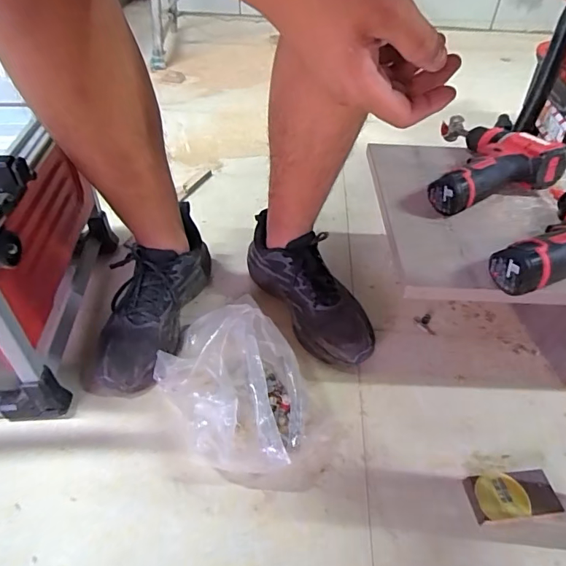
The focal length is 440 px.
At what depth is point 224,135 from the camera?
1166 millimetres

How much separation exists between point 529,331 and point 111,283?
0.699 metres

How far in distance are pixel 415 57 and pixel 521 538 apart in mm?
503

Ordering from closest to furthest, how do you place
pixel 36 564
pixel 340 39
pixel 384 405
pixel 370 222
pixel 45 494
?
1. pixel 340 39
2. pixel 36 564
3. pixel 45 494
4. pixel 384 405
5. pixel 370 222

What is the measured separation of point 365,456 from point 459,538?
0.416ft

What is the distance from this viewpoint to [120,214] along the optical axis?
55.5 centimetres

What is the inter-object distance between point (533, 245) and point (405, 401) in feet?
0.909

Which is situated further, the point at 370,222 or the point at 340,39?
the point at 370,222

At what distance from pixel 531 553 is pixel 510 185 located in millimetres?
440

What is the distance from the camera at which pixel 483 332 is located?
0.697 metres

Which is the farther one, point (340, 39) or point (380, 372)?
point (380, 372)

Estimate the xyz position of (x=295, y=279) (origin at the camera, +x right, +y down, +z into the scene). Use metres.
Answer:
(0.018, -0.005, 0.646)

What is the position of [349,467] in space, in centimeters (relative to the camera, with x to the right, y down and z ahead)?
(8.1, 22.3, 52.9)

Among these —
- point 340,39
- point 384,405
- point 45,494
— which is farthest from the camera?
point 384,405

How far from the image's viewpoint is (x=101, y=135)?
0.420 meters

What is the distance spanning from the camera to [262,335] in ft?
1.827

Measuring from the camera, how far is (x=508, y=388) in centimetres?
61.9

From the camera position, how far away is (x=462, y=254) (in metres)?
0.482

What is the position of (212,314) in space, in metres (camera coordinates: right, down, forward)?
(-0.102, 0.046, 0.635)

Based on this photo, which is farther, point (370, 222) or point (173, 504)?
point (370, 222)

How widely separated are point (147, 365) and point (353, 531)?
0.321 meters

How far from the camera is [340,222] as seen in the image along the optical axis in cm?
92.4

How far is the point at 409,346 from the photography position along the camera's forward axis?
0.678 m
